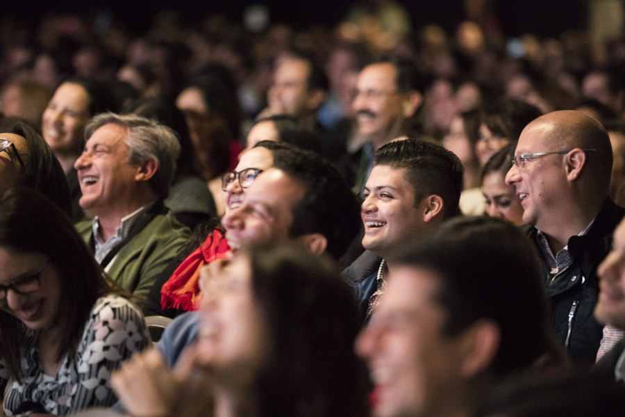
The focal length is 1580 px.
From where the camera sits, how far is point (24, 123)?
6.11 m

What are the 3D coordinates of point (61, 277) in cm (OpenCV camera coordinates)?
(-68, 19, 429)

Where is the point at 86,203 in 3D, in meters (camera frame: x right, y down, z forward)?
(-0.96, -0.02, 6.66)

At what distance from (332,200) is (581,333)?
939mm

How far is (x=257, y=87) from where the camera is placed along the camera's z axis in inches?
661

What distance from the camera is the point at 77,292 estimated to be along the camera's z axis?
14.1ft

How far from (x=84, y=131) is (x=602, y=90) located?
6.69 m

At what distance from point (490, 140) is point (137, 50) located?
11.6 m

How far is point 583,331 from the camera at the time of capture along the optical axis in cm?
474

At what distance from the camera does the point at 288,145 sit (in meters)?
5.49

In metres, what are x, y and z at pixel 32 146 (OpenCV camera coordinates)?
(-1.04, -0.23, 5.85)

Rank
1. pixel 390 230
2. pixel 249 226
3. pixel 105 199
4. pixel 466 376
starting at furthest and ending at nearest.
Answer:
pixel 105 199
pixel 390 230
pixel 249 226
pixel 466 376

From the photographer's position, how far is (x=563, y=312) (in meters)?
4.91

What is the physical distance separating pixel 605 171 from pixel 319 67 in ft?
21.8

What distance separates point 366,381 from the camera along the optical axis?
3291mm

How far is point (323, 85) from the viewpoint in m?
11.7

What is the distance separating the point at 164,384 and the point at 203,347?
0.13 meters

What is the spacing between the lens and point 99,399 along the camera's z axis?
416 cm

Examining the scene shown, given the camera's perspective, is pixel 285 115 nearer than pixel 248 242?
No

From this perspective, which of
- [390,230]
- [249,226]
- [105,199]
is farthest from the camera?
[105,199]

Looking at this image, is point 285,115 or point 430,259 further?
point 285,115

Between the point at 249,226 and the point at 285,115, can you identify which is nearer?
the point at 249,226

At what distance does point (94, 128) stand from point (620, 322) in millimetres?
3942
